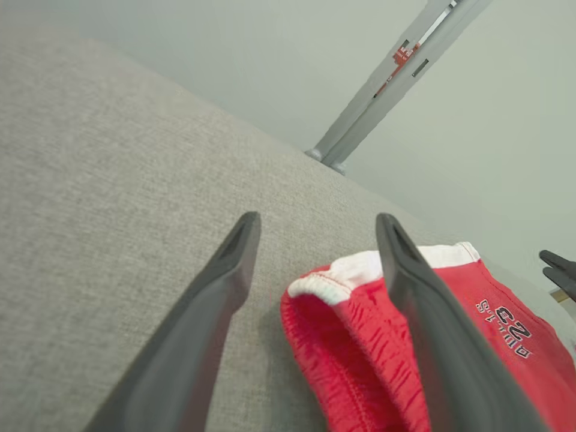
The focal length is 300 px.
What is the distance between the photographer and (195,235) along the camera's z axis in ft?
0.517

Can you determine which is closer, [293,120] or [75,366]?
[75,366]

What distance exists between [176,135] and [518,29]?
58.5 cm

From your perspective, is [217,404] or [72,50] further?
[72,50]

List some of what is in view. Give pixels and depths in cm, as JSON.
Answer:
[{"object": "garment", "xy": [357, 336], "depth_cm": 11.5}]

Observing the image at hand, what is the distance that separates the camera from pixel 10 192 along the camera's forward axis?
12.4 cm

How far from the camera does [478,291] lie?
0.917ft

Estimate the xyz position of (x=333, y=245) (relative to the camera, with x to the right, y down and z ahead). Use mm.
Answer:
(34, 21, 214)

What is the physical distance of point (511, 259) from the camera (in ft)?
2.790

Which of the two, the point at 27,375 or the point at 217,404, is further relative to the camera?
the point at 217,404

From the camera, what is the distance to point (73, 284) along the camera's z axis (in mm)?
116

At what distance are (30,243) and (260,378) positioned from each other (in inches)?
4.20

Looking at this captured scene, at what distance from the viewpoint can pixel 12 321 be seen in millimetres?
100

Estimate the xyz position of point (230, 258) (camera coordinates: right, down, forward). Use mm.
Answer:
(-16, 12, 84)

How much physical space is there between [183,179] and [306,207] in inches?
3.68

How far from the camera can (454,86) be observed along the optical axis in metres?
0.514

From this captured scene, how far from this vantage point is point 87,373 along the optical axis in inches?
4.01

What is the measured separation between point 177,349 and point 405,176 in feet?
2.219
